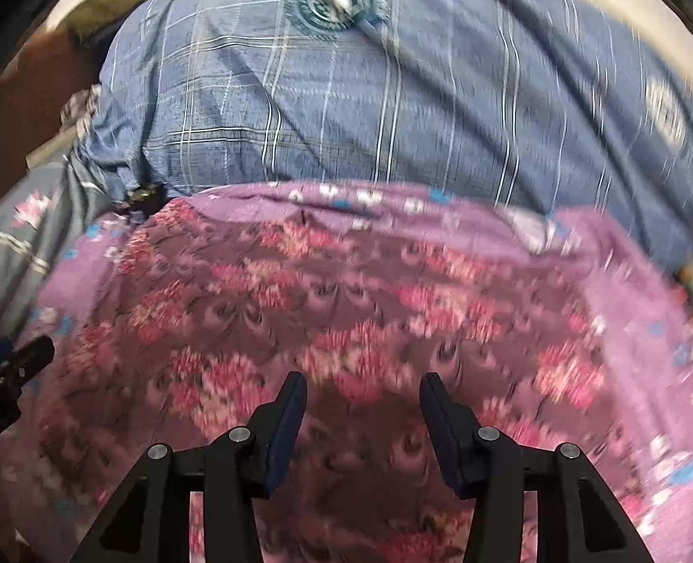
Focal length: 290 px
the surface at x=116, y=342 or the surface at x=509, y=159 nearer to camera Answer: Closer: the surface at x=116, y=342
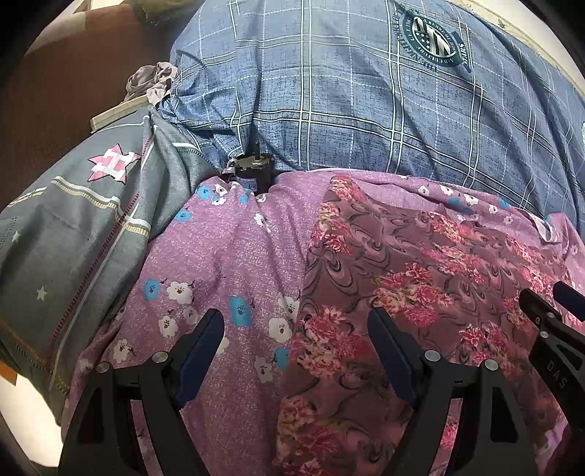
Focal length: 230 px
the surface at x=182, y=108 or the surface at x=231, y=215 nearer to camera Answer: Closer: the surface at x=231, y=215
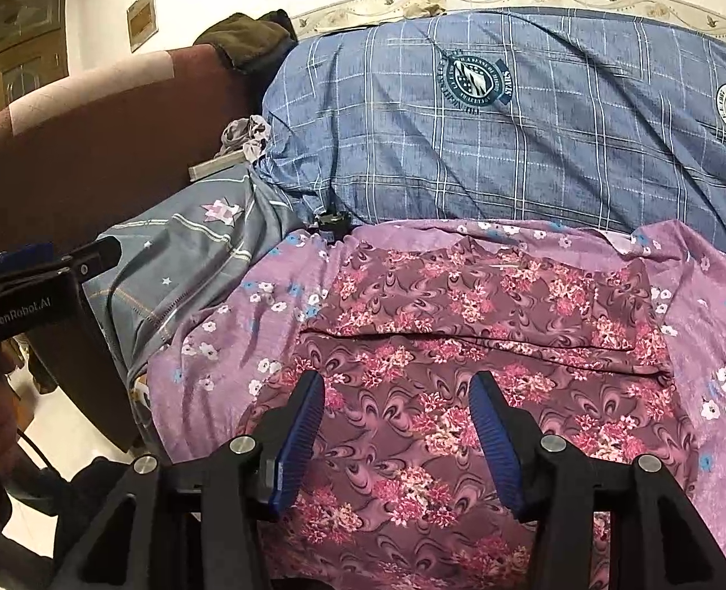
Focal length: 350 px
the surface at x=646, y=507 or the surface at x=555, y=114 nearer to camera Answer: Closer: the surface at x=646, y=507
